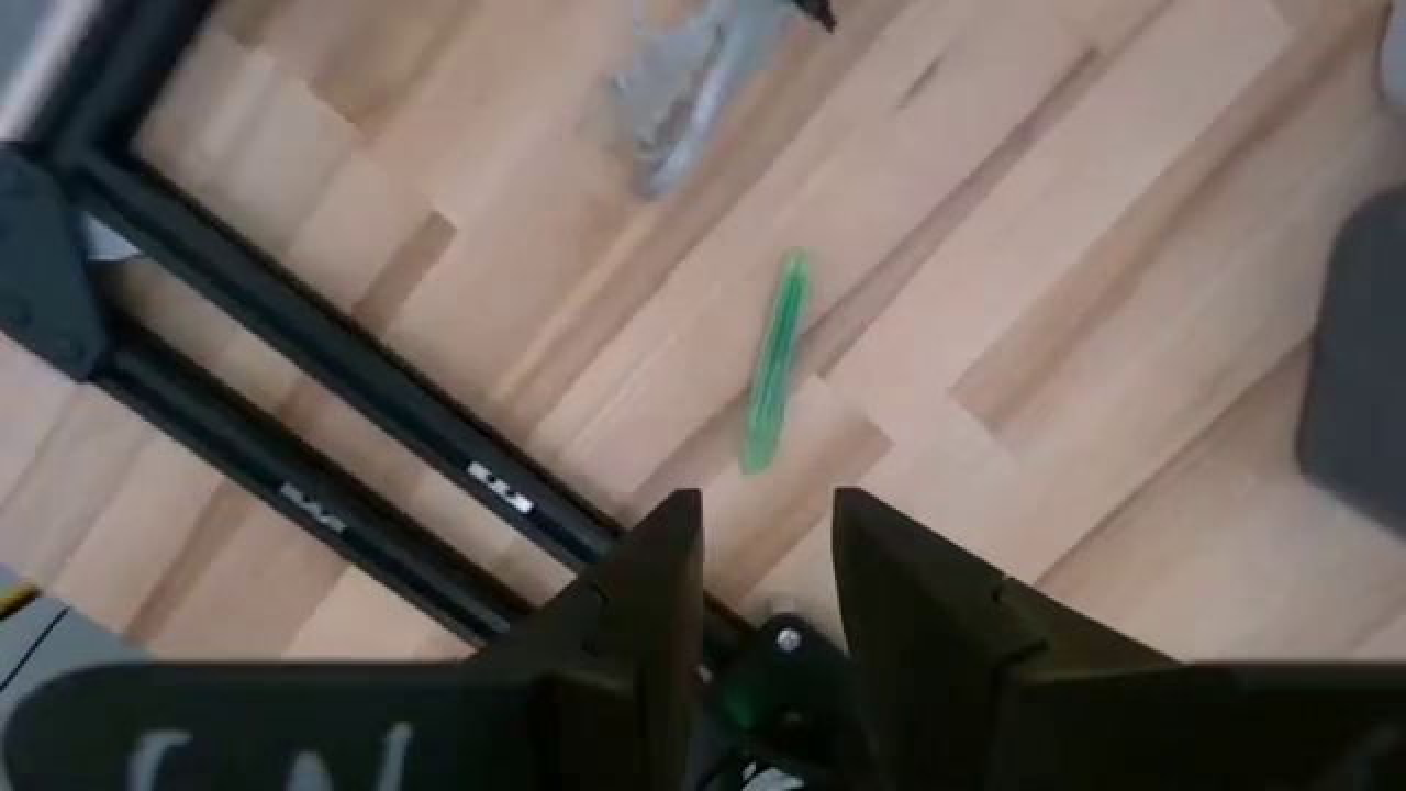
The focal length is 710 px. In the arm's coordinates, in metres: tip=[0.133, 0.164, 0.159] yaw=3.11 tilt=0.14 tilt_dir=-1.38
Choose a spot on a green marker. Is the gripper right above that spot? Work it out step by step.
Green marker: pixel (772, 365)
Spot straight below the gripper: (750, 355)
Gap right in the picture ~ 0.008 m
Gap up in the picture ~ -0.003 m
Picture right, in the arm's axes = (cos(yaw), sin(yaw)) = (cos(3.11), sin(3.11)) = (-1.000, 0.032)
Picture up, in the arm's axes = (-sin(yaw), cos(yaw)) = (-0.032, -1.000)
Move = gap right * picture right + gap up * picture up = 0.008 * (-1.000, 0.032) + (-0.003) * (-0.032, -1.000) = (-0.008, 0.003) m
New position = tip + move = (0.133, 0.164) + (-0.008, 0.003) = (0.125, 0.167) m
Distance to move = sqrt((-0.008)**2 + 0.003**2) = 0.009 m
Lined up (within 0.02 m)? 0.009 < 0.02, so yes
